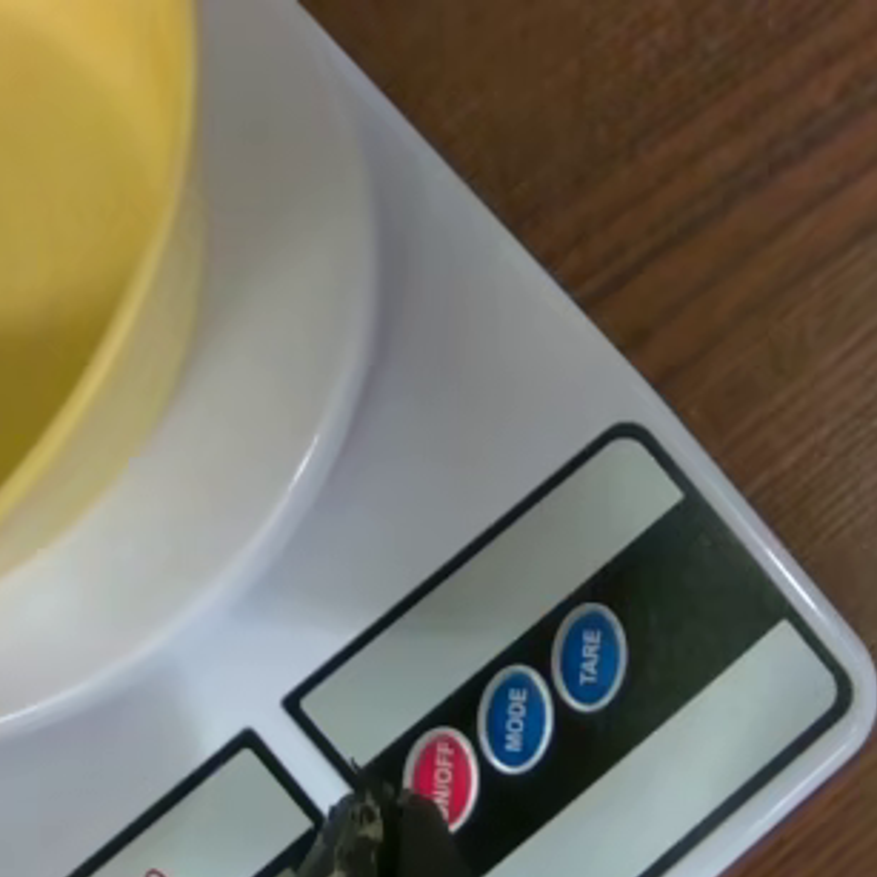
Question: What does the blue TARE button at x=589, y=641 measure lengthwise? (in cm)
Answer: 1.6 cm

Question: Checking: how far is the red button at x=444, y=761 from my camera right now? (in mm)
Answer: 137 mm

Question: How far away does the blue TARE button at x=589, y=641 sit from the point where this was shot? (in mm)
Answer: 138 mm

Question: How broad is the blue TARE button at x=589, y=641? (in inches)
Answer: 0.4 in

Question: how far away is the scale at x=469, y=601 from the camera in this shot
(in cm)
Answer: 13.8 cm

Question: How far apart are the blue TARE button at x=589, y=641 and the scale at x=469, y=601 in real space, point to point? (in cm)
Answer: 1.9 cm

